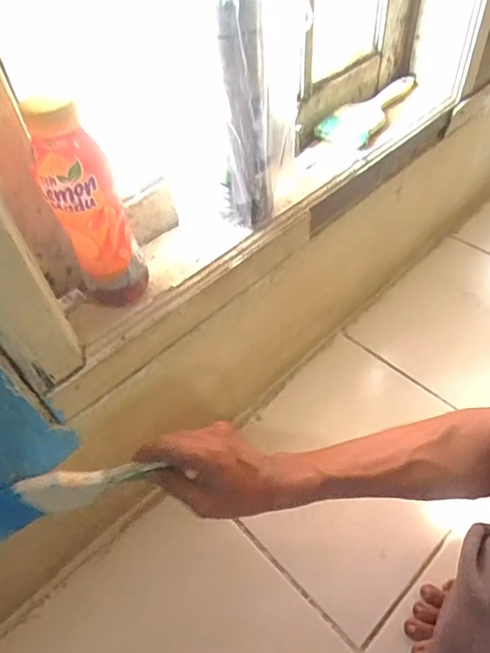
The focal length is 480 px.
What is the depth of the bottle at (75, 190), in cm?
40.1
